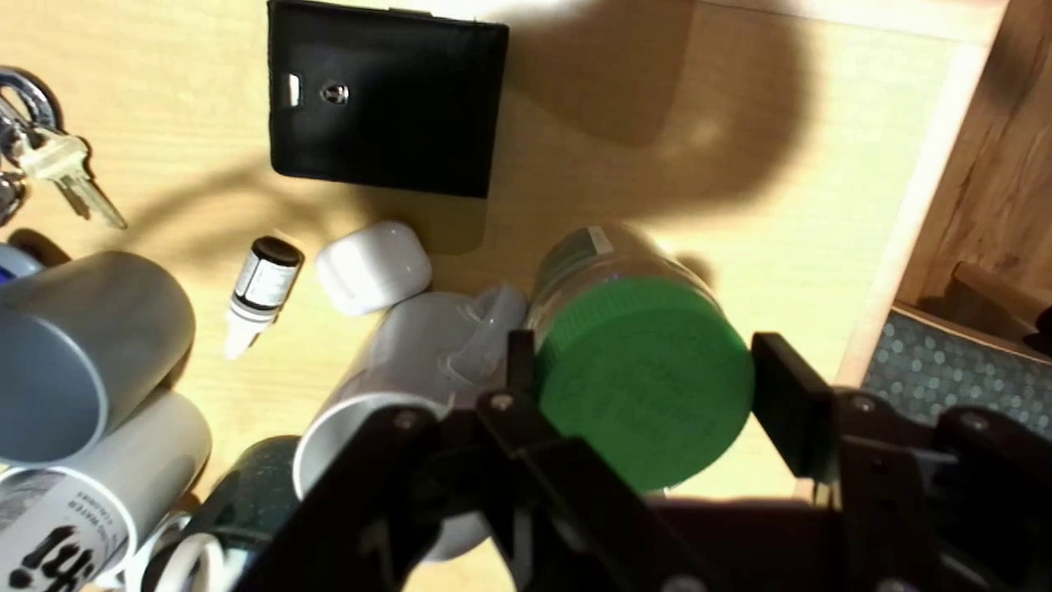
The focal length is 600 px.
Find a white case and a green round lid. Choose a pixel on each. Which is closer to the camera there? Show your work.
White case: pixel (375, 267), depth: about 32.4 cm
Green round lid: pixel (649, 387), depth: about 15.1 cm
Comparison: 15.1 < 32.4
Answer: green round lid
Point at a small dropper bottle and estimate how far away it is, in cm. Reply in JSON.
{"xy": [265, 280], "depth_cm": 31.8}
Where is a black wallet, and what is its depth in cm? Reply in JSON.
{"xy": [385, 99], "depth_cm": 28.4}
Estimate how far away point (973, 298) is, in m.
1.081
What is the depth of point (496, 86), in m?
0.287
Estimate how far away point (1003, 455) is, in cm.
10.5
